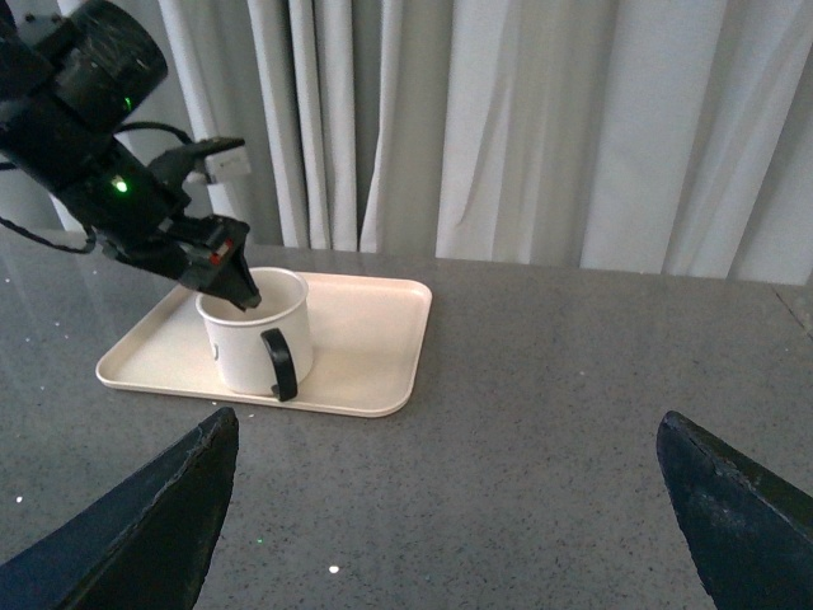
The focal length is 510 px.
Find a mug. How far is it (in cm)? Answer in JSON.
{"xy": [261, 343], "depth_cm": 42.0}
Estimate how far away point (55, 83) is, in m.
0.28
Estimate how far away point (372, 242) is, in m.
0.69
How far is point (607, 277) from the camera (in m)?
0.65
